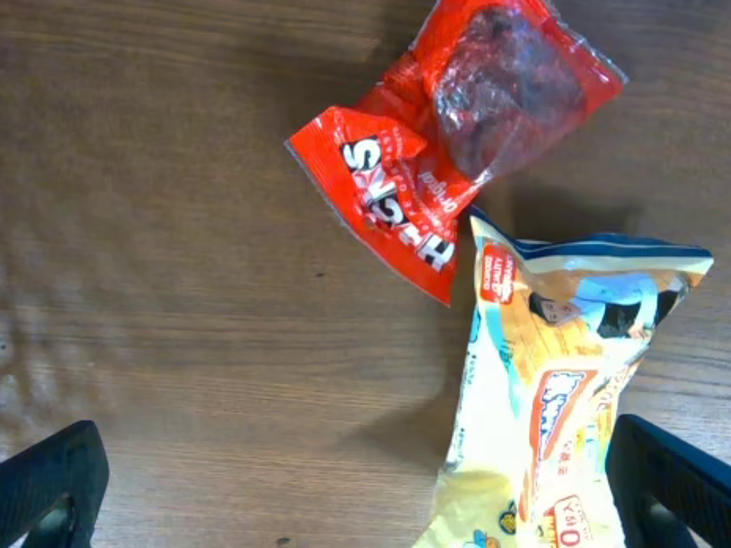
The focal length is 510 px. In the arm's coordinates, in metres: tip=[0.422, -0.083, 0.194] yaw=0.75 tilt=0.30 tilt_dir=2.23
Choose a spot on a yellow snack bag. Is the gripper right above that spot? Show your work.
Yellow snack bag: pixel (577, 296)
Spot straight below the gripper: (349, 269)
Offset right in the image ~ 0.109 m
Offset up in the image ~ -0.005 m
Image right, in the arm's axes = (cos(yaw), sin(yaw)) = (cos(0.75), sin(0.75)) = (0.732, 0.682)
Image up, in the arm's axes = (-sin(yaw), cos(yaw)) = (-0.682, 0.732)
Move = offset right * image right + offset up * image up = 0.109 * (0.732, 0.682) + (-0.005) * (-0.682, 0.732) = (0.083, 0.071) m
Goal = tip + move = (0.422, -0.083) + (0.083, 0.071) = (0.505, -0.012) m
Distance to move = sqrt(0.083**2 + 0.071**2) = 0.109 m
Lined up (within 0.02 m)? 0.109 >= 0.02, so no
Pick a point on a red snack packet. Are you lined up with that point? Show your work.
Red snack packet: pixel (497, 82)
Spot straight below the gripper: (349, 269)
Offset right in the image ~ 0.069 m
Offset up in the image ~ 0.097 m
Image right, in the arm's axes = (cos(yaw), sin(yaw)) = (cos(0.75), sin(0.75)) = (0.732, 0.682)
Image up, in the arm's axes = (-sin(yaw), cos(yaw)) = (-0.682, 0.732)
Move = offset right * image right + offset up * image up = 0.069 * (0.732, 0.682) + 0.097 * (-0.682, 0.732) = (-0.016, 0.118) m
Goal = tip + move = (0.422, -0.083) + (-0.016, 0.118) = (0.406, 0.035) m
Distance to move = sqrt((-0.016)**2 + 0.118**2) = 0.119 m
Lined up (within 0.02 m)? 0.119 >= 0.02, so no
